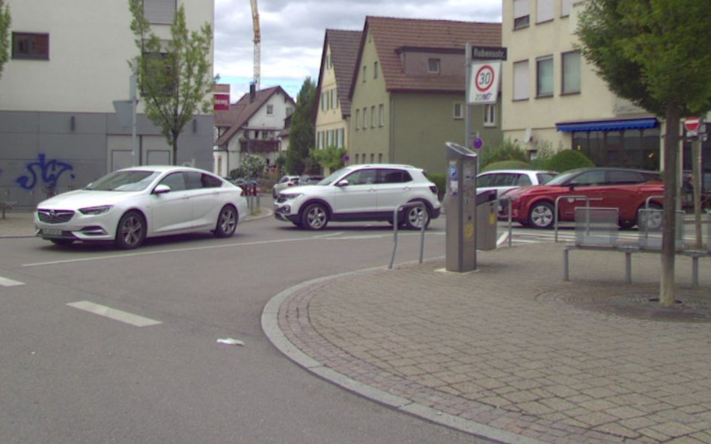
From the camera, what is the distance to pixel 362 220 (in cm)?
1791

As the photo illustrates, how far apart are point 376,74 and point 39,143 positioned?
23.3 metres

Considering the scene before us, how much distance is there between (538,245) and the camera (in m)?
15.2

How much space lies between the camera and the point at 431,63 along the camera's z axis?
43.8 m

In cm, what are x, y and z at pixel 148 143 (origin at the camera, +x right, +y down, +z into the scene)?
(-803, -292, 2822)

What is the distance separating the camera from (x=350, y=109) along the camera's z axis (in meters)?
49.7

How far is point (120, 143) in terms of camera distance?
27.9 meters

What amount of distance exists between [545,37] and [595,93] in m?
3.98

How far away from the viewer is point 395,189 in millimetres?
18136

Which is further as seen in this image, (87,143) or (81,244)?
(87,143)

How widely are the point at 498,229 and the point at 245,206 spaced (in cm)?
818

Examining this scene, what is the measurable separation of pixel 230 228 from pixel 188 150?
1420 cm

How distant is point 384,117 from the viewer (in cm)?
4336

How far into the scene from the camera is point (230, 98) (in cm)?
2986

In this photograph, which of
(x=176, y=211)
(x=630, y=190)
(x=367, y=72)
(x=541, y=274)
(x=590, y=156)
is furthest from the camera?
(x=367, y=72)

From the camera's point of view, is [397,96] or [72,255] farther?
[397,96]

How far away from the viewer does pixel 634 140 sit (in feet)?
112

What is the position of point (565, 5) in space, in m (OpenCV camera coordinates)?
(8.64, -8.71, 31.05)

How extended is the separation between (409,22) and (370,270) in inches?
1476

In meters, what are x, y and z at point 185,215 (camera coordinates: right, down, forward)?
(-3.20, -0.11, 13.85)

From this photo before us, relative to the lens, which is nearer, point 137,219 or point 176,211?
point 137,219

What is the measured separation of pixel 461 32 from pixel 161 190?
121ft

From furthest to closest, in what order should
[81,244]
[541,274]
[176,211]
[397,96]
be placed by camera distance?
[397,96] → [176,211] → [81,244] → [541,274]
